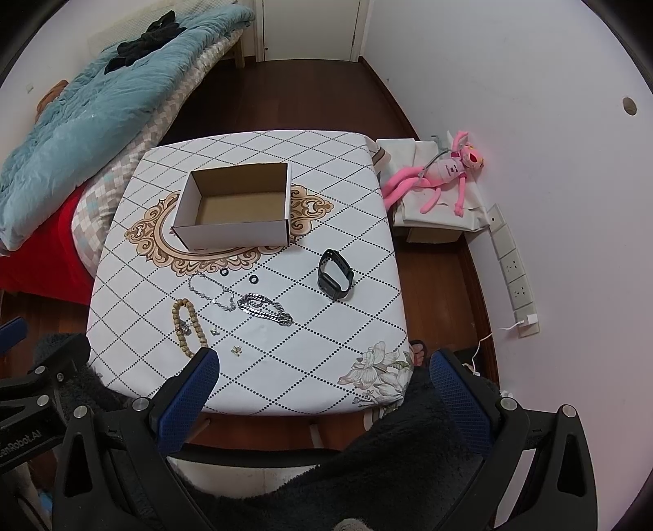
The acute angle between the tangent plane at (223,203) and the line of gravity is 88 degrees.
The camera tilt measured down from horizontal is 65 degrees.
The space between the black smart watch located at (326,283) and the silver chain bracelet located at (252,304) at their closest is 2.3 inches.
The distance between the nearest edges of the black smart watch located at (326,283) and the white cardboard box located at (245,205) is 2.1 inches.
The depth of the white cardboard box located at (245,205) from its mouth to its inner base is 2.6 inches.
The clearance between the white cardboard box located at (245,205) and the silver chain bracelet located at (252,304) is 3.0 inches.
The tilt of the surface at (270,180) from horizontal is 87 degrees.
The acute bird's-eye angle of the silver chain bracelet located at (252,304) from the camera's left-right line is 17 degrees.
